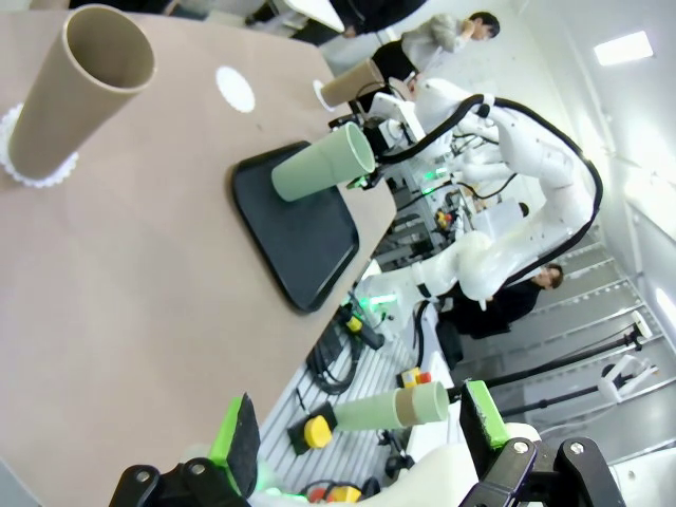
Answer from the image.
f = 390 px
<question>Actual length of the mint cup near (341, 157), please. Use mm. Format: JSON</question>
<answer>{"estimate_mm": 174}</answer>
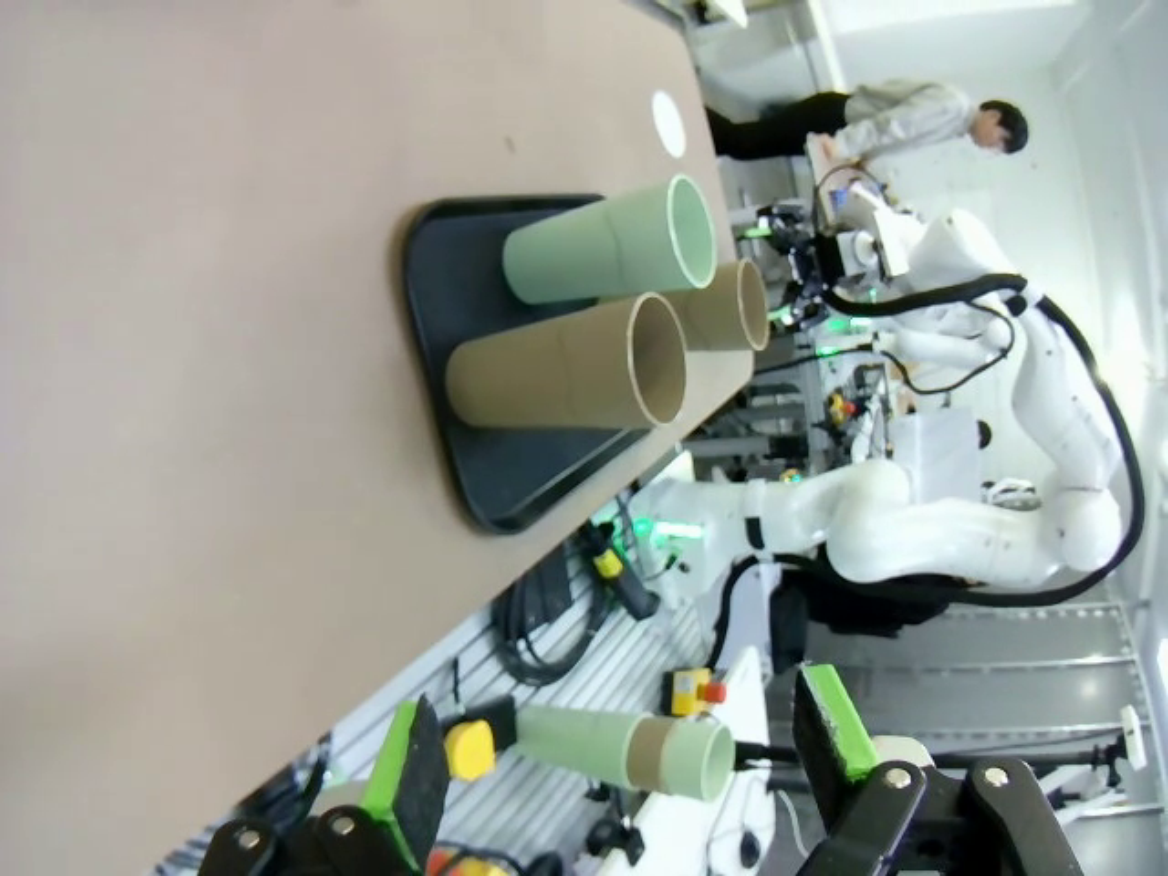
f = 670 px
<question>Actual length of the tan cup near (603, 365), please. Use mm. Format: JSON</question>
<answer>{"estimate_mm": 169}</answer>
